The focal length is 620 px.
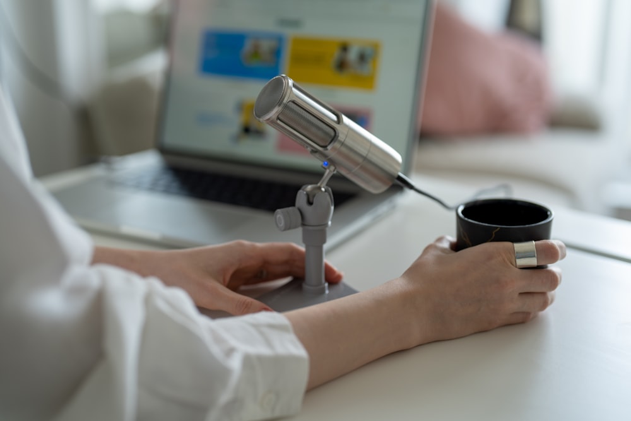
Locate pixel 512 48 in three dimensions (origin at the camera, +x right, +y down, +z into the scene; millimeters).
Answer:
(666, -548, 2096)

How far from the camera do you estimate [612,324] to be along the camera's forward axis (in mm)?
577

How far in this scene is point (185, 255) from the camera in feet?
2.02

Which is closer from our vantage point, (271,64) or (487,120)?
(271,64)

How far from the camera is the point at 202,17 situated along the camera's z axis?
1.07m

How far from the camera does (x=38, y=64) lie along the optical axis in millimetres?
1579

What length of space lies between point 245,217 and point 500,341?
1.33ft

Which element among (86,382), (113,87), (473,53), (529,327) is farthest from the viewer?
(473,53)

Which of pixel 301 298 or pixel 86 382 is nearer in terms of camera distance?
pixel 86 382

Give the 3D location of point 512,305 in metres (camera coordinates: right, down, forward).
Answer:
(0.18, 0.08, 0.55)

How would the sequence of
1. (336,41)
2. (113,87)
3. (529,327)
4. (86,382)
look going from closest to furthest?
(86,382) < (529,327) < (336,41) < (113,87)

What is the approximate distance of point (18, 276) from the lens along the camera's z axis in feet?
1.18

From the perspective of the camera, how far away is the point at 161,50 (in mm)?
2006

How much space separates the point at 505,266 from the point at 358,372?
6.4 inches

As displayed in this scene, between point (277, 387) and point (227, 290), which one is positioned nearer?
point (277, 387)

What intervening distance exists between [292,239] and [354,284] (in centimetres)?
12

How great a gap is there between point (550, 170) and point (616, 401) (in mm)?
1182

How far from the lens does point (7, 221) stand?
0.37 meters

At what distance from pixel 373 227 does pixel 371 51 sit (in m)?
0.29

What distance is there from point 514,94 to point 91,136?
1320mm

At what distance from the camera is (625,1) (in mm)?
2600

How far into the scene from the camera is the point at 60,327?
0.38 m

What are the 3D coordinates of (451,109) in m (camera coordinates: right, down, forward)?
(0.42, -0.31, 1.89)
